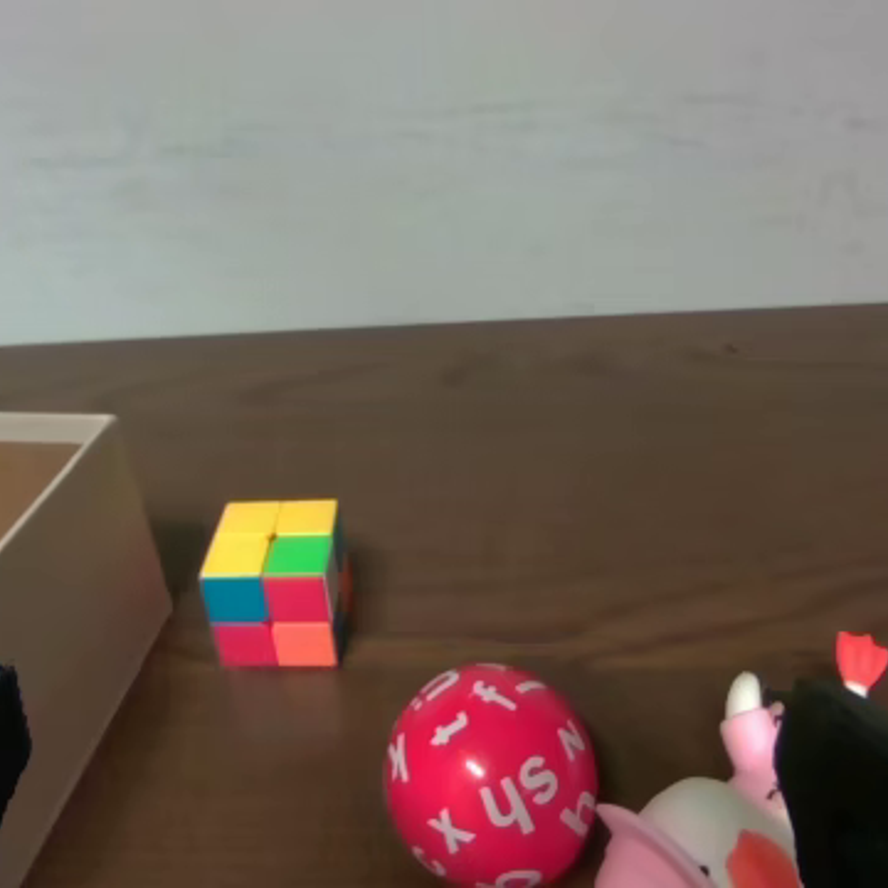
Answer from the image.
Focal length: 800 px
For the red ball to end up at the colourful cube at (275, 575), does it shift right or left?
left

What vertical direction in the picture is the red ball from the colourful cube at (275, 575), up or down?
down

